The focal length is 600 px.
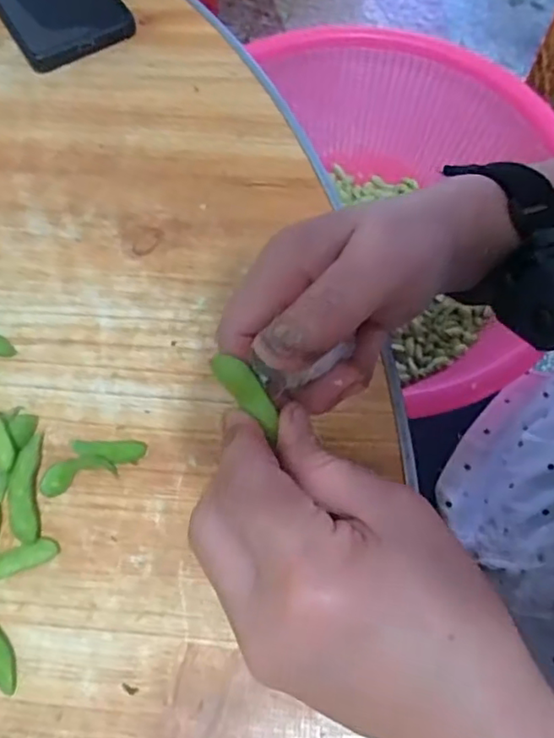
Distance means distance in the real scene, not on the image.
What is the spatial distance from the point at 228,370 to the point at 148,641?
0.426 ft

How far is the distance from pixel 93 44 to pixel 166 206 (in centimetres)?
13.5

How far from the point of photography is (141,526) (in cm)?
28.0

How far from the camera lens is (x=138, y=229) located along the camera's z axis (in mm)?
333

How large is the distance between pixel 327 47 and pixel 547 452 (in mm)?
443

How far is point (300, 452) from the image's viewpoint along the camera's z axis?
0.674 feet

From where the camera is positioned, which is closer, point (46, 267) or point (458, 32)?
point (46, 267)

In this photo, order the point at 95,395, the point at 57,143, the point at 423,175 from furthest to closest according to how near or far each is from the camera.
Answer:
the point at 423,175 → the point at 57,143 → the point at 95,395

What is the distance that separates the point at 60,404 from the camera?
299 mm

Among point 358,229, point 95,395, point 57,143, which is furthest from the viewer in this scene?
point 57,143

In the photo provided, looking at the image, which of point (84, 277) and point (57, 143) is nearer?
point (84, 277)

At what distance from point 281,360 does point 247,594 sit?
71 mm

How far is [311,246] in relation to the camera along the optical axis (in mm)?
217

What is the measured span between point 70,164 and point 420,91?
0.415 m

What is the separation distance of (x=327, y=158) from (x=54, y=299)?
0.451 meters

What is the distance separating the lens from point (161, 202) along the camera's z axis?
0.338 m

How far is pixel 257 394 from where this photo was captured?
0.700 ft

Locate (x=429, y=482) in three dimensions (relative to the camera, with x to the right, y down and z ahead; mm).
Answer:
(119, 87, 482)

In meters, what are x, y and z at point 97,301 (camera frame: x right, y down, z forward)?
(-0.097, -0.037, 0.317)

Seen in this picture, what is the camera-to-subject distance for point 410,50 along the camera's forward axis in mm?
585

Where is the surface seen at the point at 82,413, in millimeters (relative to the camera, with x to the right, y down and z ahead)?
(-97, 22, 298)

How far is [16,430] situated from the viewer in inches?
11.21

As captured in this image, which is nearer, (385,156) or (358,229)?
(358,229)
